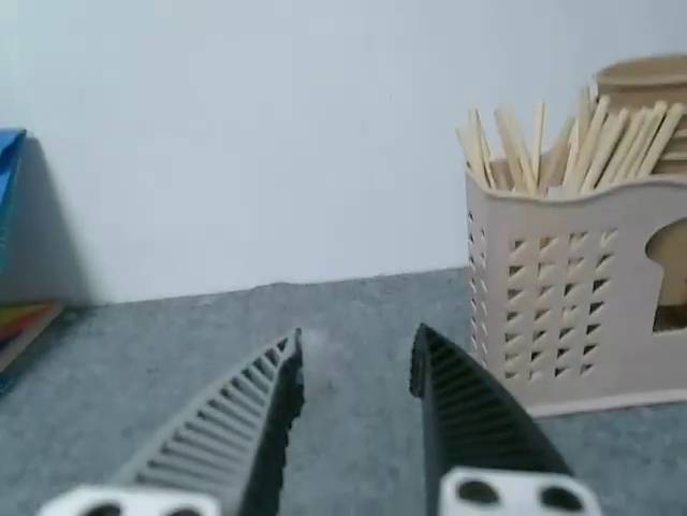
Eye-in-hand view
* **range the spot at x=592, y=194 to the plain white wall near x=269, y=141 (mm):** 299
* **depth order the plain white wall near x=269, y=141 vs the spot at x=525, y=291 - farther:** plain white wall near x=269, y=141
* **dist the spot at x=525, y=291 to the spot at x=341, y=132 (mm):** 249
* **the spot at x=341, y=132 vs the spot at x=667, y=243 farther:** spot at x=341, y=132
* **range delta the spot at x=580, y=62 minus the spot at x=353, y=416 (mm):** 84
* **the spot at x=592, y=194 range from camera (mm):** 239
